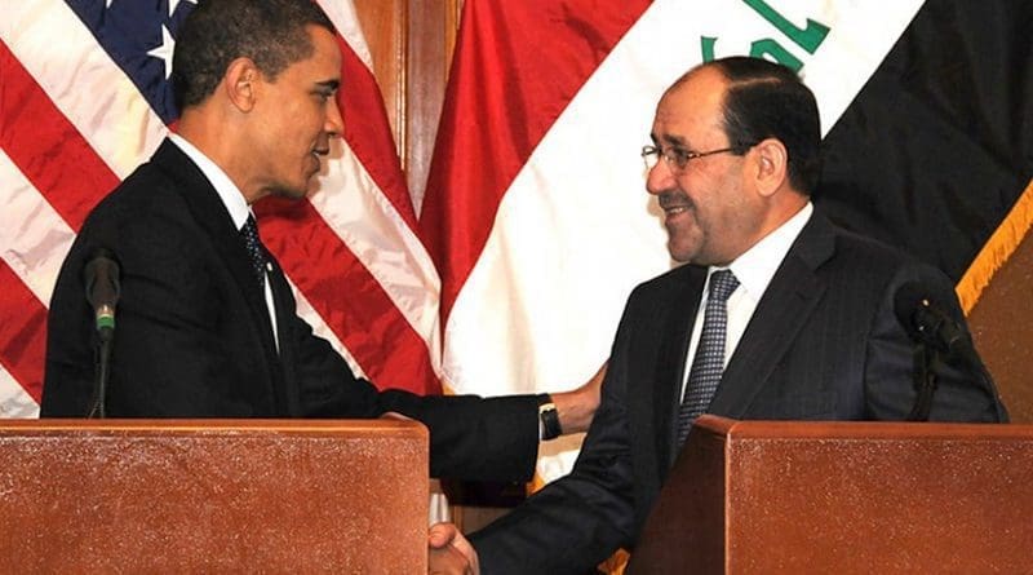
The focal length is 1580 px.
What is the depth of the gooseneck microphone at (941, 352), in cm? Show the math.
Edge pixels: (914, 281), (931, 420)
Physical size across the line of sight ≈ 19.1 cm
Size in the image = sqrt((931 - 914)^2 + (420 - 281)^2) = 140 px
Depth = focal length * physical size / size in the image = 1580 * 19.1 / 140 = 215.6 cm
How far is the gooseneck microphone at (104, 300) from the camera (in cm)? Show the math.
Edge pixels: (102, 250), (105, 339)
Physical size across the line of sight ≈ 11.6 cm
Size in the image = sqrt((105 - 102)^2 + (339 - 250)^2) = 89 px
Depth = focal length * physical size / size in the image = 1580 * 11.6 / 89 = 205.9 cm
